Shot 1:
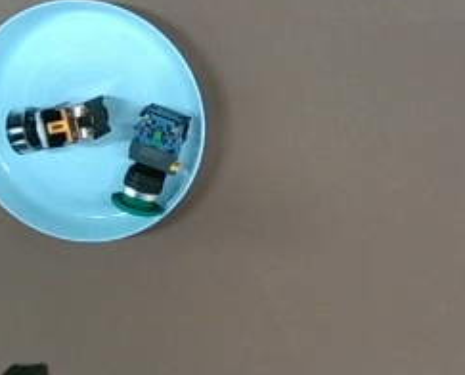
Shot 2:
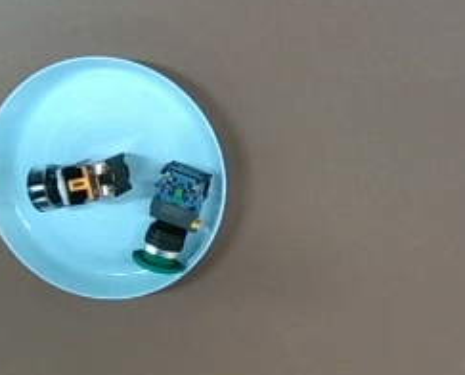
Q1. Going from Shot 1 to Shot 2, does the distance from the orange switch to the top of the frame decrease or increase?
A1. increase

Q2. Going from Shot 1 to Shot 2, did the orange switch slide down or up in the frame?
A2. down

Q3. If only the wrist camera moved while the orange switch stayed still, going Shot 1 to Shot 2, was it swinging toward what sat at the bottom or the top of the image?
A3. the top

